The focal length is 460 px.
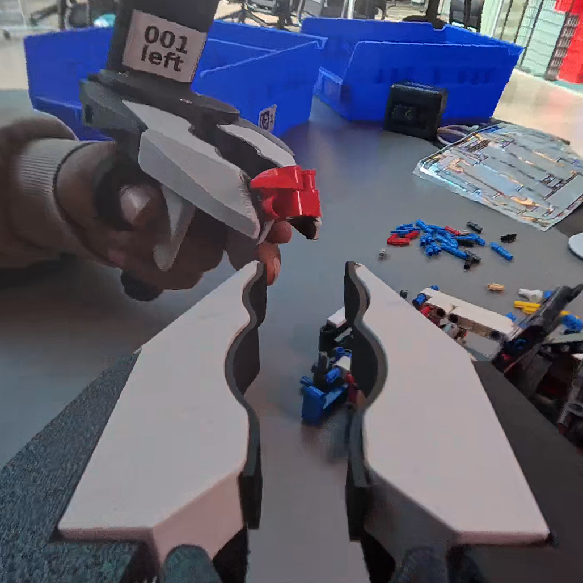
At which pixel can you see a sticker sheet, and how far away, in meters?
[507, 172], 0.510 meters

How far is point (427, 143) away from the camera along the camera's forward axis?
0.617 meters

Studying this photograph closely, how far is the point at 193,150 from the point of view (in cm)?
16.9

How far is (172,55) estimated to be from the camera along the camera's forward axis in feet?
0.845

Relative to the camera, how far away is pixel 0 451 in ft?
0.710

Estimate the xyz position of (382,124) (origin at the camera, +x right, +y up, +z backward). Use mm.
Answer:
(135, 242, -673)

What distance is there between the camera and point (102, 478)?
0.070 m

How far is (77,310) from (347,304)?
0.752 ft

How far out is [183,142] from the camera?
0.567ft

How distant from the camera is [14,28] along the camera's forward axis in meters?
4.165

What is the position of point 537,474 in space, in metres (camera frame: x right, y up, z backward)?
(0.038, -0.028, -0.068)

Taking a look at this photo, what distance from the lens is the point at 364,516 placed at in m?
0.075
